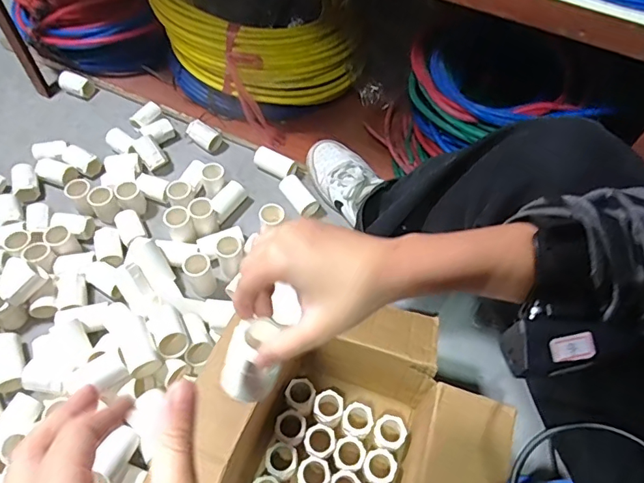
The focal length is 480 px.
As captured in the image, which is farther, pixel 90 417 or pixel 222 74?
pixel 222 74

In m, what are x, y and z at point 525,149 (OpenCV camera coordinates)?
(0.155, -0.070, 0.364)

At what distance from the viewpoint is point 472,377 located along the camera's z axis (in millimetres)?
645

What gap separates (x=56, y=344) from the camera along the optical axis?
23.13 inches

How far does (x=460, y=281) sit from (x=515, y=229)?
50 mm

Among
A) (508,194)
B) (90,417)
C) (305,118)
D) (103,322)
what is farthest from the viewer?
(305,118)

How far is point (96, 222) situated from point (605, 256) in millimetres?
689

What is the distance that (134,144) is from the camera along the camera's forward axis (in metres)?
0.78

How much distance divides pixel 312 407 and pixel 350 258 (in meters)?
0.35

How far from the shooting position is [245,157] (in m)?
0.83

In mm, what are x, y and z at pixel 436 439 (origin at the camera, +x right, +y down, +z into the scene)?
(115, 199, 480)

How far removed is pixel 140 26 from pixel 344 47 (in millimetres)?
367

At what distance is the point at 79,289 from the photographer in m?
0.66

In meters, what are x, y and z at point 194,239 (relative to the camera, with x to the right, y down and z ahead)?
(-0.191, -0.002, 0.714)

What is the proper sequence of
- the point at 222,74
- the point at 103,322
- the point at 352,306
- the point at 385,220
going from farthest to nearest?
the point at 222,74
the point at 103,322
the point at 385,220
the point at 352,306

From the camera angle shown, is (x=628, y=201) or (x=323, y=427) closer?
(x=628, y=201)

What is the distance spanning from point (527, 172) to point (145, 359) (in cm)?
44.2

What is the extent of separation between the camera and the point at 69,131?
2.740ft

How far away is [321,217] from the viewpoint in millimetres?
773

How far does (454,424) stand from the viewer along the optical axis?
487mm

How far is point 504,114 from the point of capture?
58.6 cm

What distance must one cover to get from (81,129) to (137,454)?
568mm
